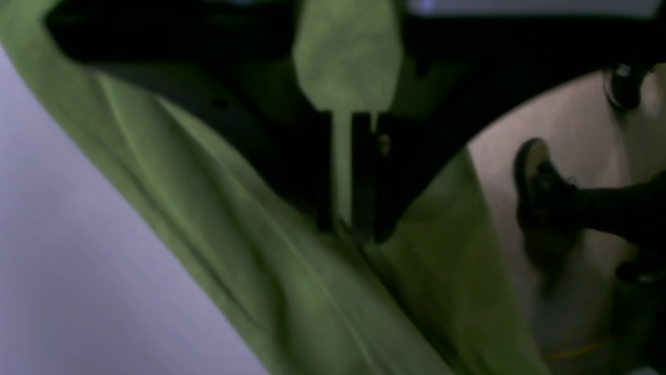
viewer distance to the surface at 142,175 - 14 centimetres.
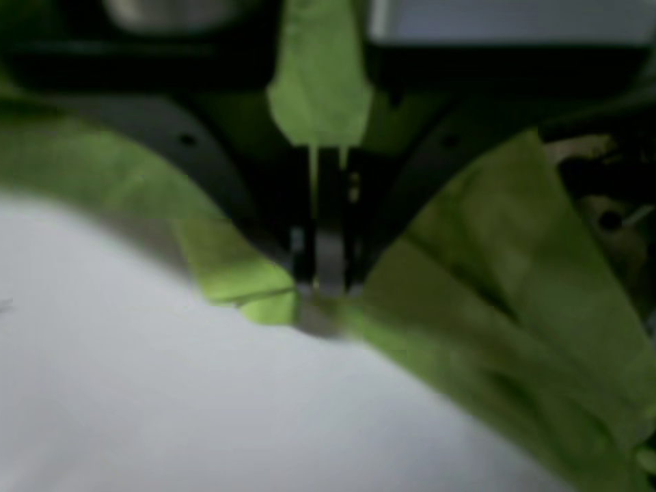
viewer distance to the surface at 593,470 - 30 centimetres.
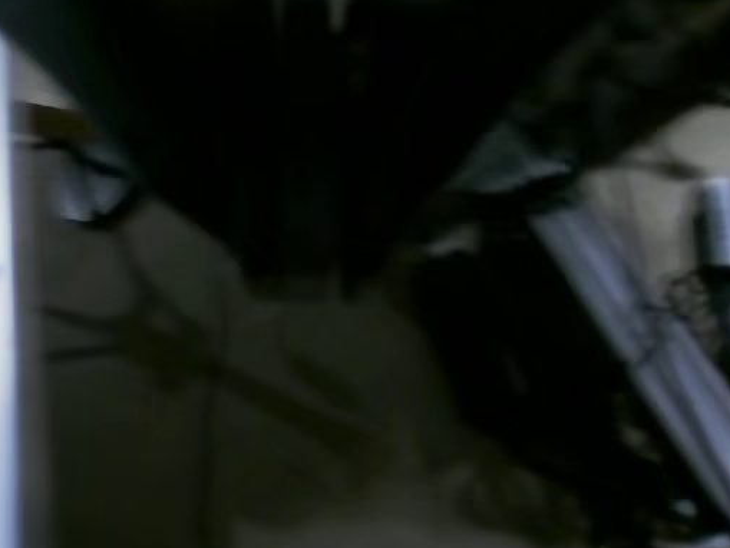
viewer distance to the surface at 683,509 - 71 centimetres.
